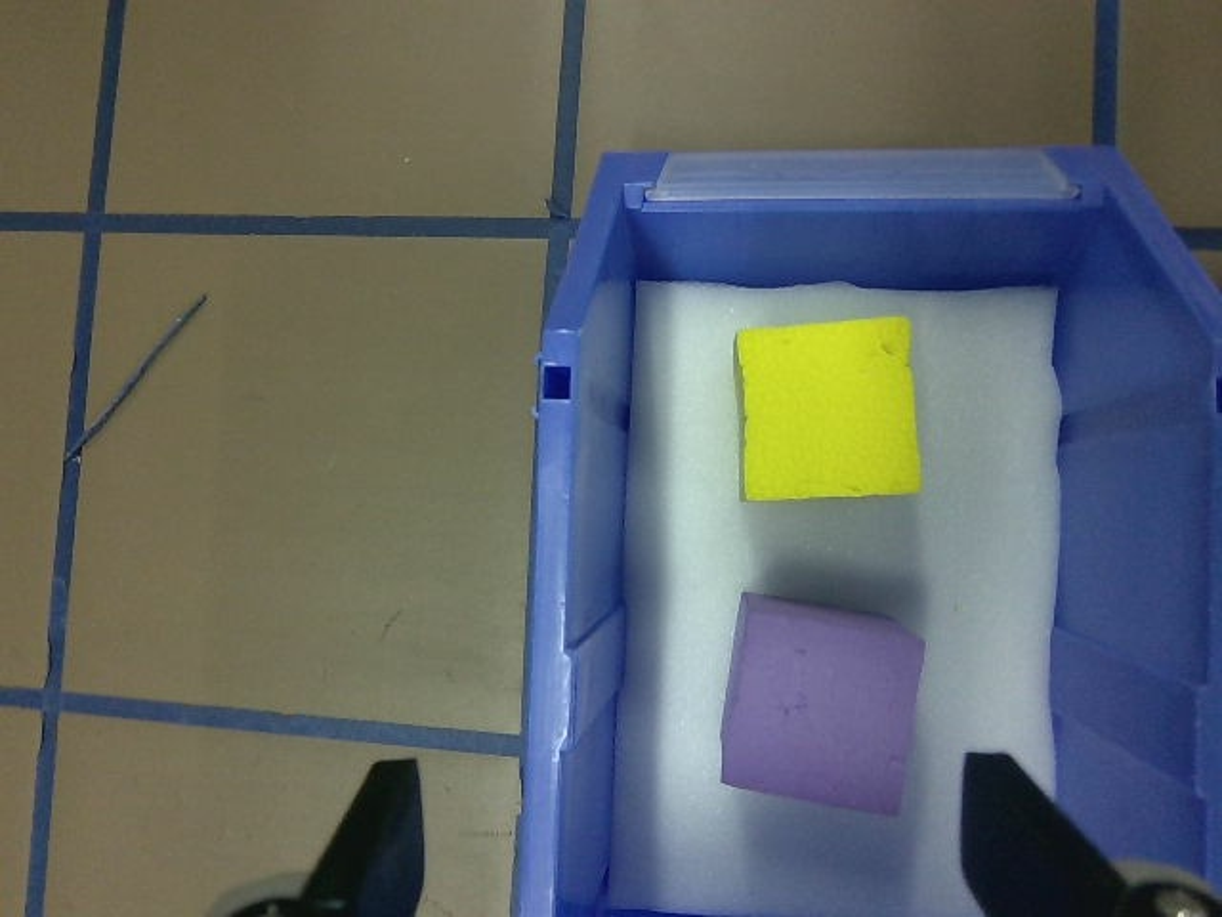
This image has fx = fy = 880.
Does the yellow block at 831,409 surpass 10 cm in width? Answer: no
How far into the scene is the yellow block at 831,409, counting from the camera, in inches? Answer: about 11.6 in
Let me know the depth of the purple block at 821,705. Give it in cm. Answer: about 29.1 cm
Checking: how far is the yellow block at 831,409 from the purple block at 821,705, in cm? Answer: about 9.8 cm
